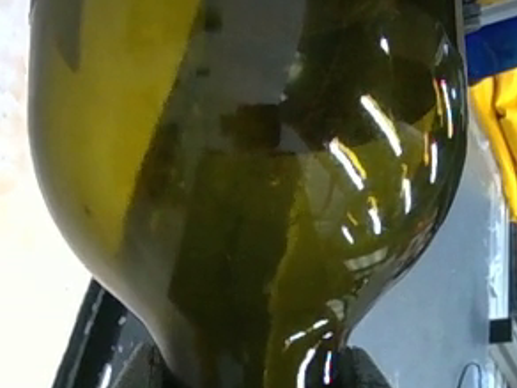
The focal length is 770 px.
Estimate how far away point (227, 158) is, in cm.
10.2
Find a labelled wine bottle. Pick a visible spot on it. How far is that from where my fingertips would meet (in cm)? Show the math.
Where the fingertips would meet: at (260, 365), depth ≈ 14.9 cm
Labelled wine bottle: at (250, 84), depth ≈ 10.2 cm
Ahead = object depth − fingertip depth = 10.2 − 14.9 = -4.7 cm
Right of the fingertips ≈ -0.1 cm
Down from the fingertips ≈ -4.3 cm
Distance = √(ahead² + right² + down²) = √((-4.7)² + (-0.1)² + (-4.3)²) = 6.4 cm
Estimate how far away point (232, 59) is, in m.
0.101
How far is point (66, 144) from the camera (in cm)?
10.8
